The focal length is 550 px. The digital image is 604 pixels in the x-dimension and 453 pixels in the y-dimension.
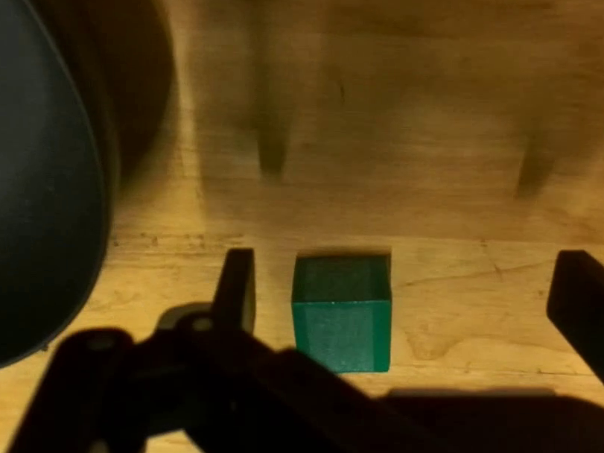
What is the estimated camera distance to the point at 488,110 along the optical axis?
0.178 metres

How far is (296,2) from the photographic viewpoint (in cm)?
16.5

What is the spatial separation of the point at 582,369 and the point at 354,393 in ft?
0.623

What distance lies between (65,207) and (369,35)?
11.3 centimetres

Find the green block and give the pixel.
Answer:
(342, 323)

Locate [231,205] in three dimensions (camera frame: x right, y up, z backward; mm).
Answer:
(-26, 8, -203)

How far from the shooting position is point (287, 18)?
6.60 inches

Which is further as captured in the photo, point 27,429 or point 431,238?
point 431,238

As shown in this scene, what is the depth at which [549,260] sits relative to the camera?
20.6 cm

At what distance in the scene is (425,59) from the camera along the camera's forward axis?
171mm

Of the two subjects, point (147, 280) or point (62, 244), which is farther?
point (147, 280)

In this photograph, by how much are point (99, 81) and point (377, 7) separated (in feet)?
0.270

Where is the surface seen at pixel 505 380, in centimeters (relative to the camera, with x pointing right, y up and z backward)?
(9.1, -6.9, -24.0)

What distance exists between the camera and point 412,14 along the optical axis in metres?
0.164

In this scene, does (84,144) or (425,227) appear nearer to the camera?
(84,144)

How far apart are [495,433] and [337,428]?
0.089ft

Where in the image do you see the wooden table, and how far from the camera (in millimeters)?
[439, 197], 196 millimeters

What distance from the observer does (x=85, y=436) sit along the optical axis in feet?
0.267

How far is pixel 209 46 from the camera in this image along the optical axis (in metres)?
0.173
